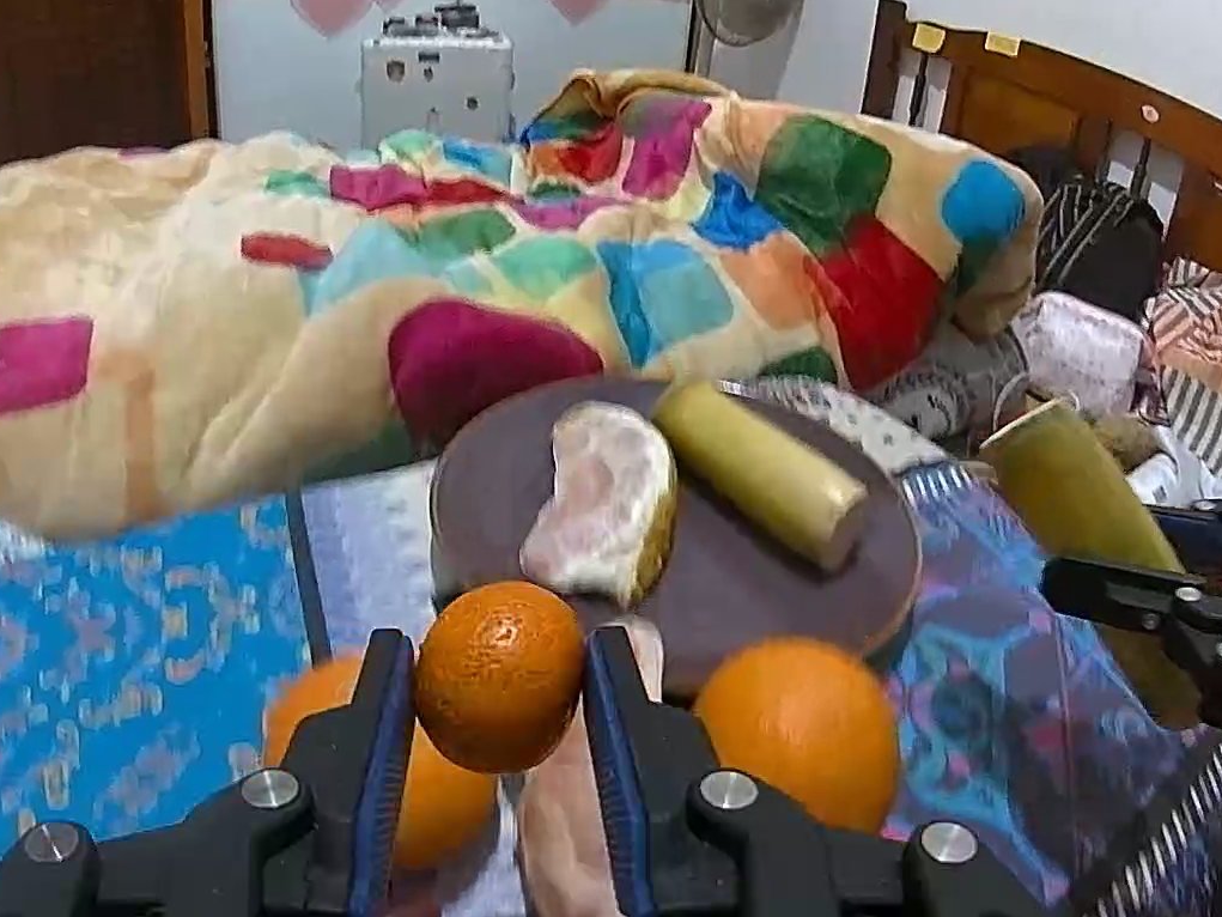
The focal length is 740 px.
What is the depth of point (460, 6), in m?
1.58
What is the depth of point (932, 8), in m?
1.21
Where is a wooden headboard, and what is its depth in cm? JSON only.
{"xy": [1049, 105], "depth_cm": 100.8}
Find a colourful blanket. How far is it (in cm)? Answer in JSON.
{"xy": [97, 342], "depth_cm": 46.7}
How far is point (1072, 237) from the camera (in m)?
0.84
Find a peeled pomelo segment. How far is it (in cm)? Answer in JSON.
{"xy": [603, 532], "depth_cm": 26.3}
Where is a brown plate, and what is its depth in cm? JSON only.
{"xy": [729, 587], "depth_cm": 26.4}
